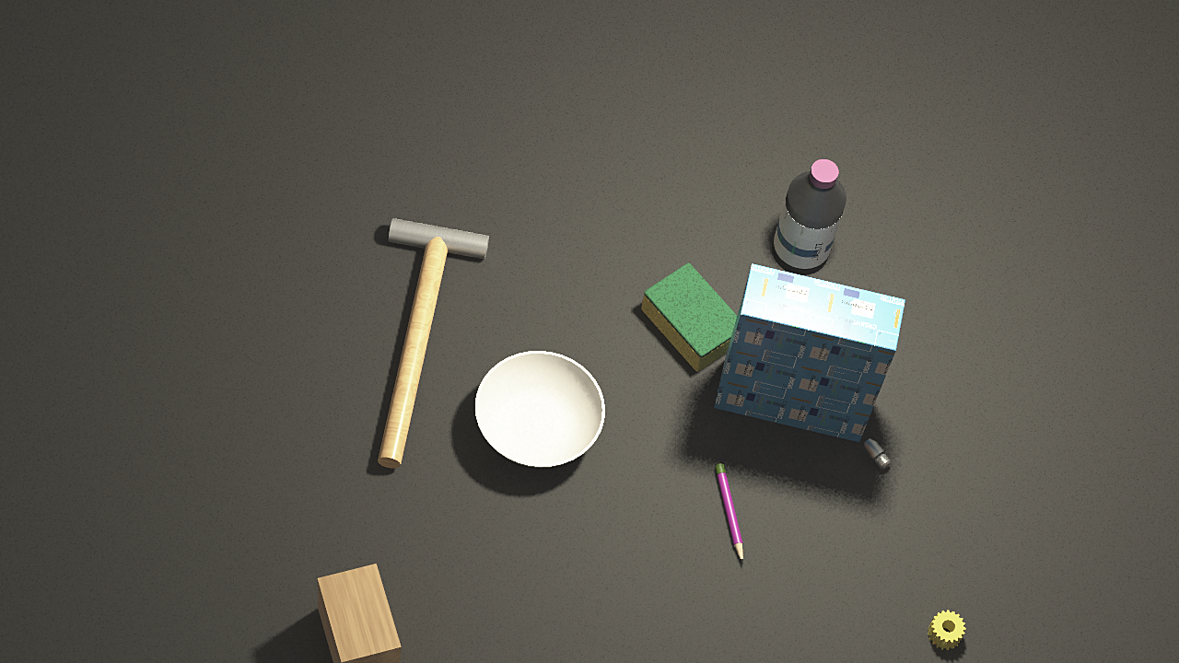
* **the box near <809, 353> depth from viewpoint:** 8.8 ft
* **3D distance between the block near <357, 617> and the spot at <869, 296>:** 2.0 ft
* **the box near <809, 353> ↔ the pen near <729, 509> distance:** 0.7 ft
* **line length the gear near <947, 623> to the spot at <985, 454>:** 0.7 ft
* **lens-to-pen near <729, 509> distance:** 9.0 ft
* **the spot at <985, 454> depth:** 9.3 ft
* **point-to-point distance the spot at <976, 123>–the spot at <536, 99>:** 1.7 ft
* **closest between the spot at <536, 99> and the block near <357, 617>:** The block near <357, 617>
